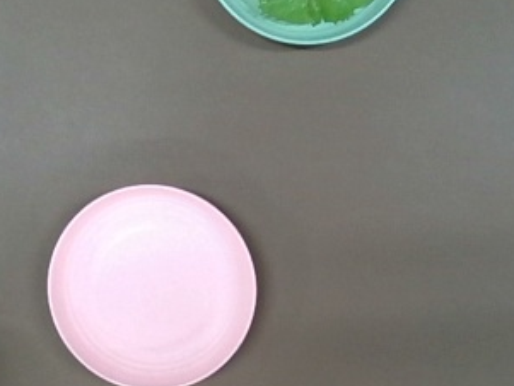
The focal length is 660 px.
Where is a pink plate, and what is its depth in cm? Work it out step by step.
Pixel: (151, 289)
Edges: (78, 213), (226, 362)
Size in pixels = √((226 − 78)² + (362 − 213)²) = 210 px
Physical size ≈ 20.2 cm
Depth = focal length × physical size ÷ size in pixels = 660 × 20.2 ÷ 210 = 63.5 cm
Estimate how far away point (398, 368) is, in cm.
67.1
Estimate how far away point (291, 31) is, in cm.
61.3
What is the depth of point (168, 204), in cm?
63.2
